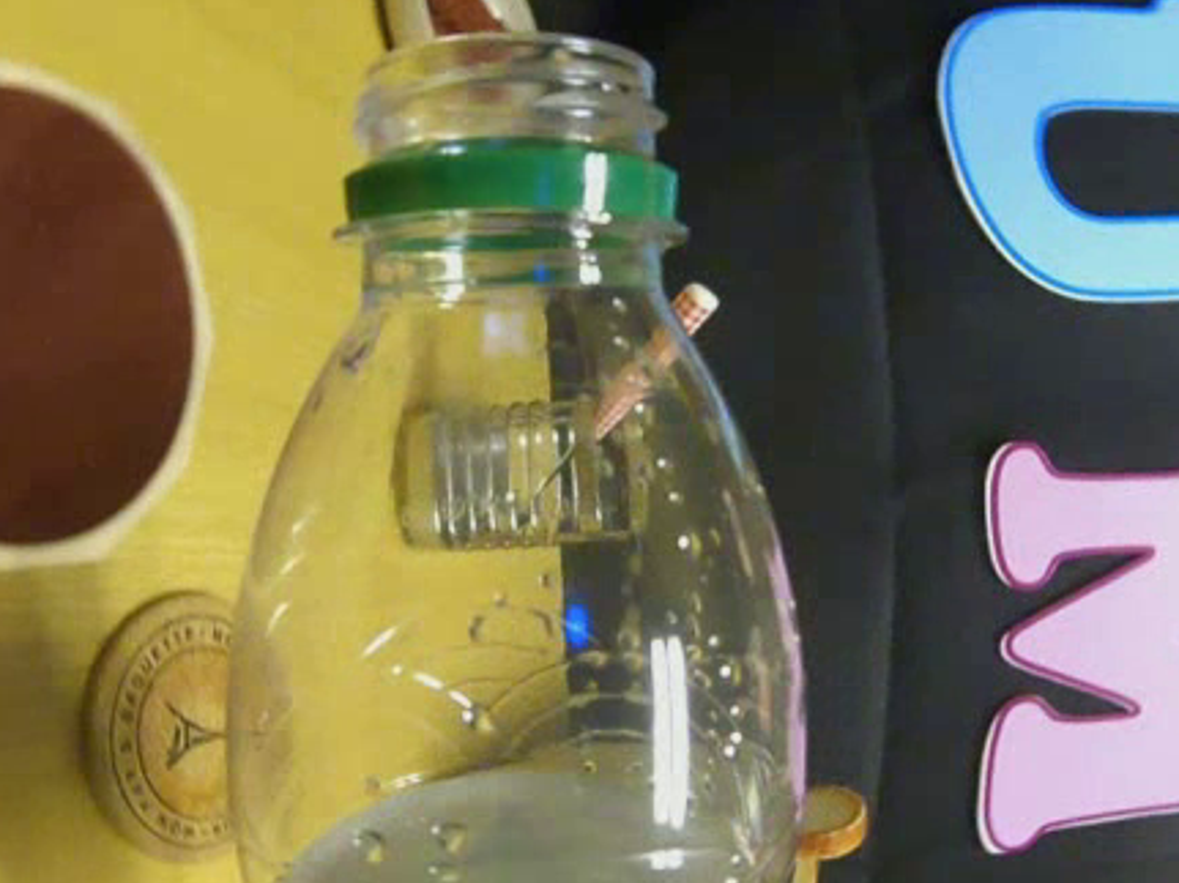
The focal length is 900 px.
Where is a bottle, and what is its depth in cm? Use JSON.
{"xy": [518, 657], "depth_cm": 7.9}
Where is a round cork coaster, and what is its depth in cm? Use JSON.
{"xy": [165, 662], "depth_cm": 25.8}
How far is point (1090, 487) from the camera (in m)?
0.561
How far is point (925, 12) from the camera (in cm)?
58.4
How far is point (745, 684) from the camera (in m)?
0.086
